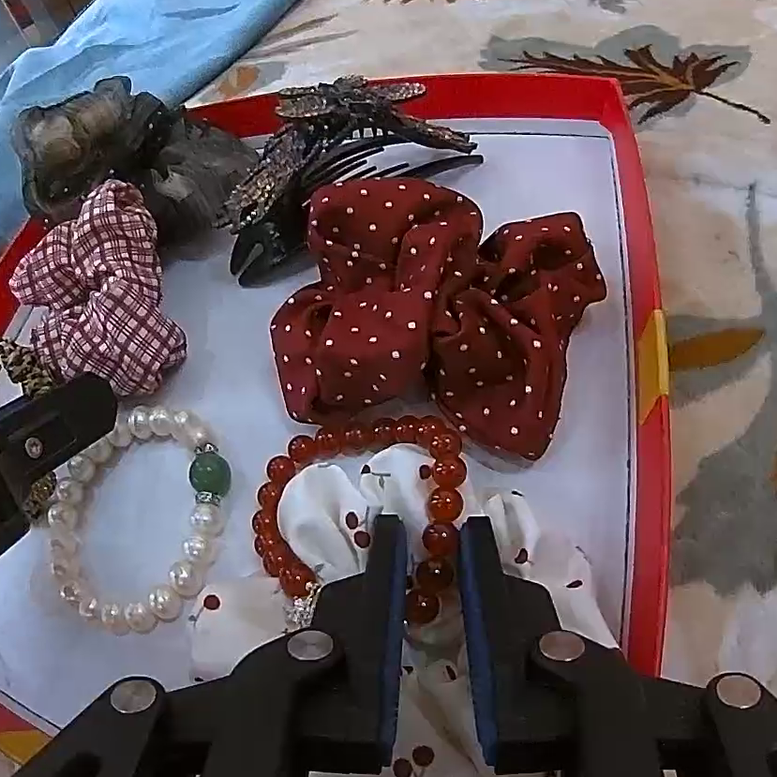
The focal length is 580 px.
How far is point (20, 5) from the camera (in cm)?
65.3
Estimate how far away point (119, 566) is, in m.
0.15
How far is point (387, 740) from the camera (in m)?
0.07
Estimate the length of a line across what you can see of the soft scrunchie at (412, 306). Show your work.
Physical size ≈ 7.4 cm
Edge pixels: (303, 288), (566, 345)
Size in the image = √((566 - 303)² + (345 - 288)²) = 269 px
